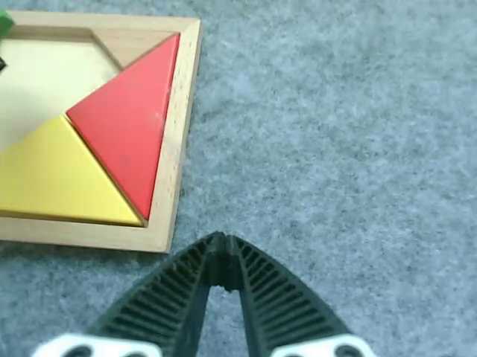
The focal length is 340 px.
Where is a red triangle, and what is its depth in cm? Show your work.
Location: (120, 119)
Endpoints: (69, 110), (163, 127)
Apparent size = √((163 - 69)² + (127 - 110)²) = 96 px
True size ≈ 4.6 cm
Depth = focal length × true size / apparent size = 340 × 4.6 / 96 = 16.3 cm
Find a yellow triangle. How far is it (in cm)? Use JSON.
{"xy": [52, 178], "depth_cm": 15.0}
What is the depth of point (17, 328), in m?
0.141
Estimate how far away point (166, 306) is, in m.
0.088
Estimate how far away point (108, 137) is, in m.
0.154
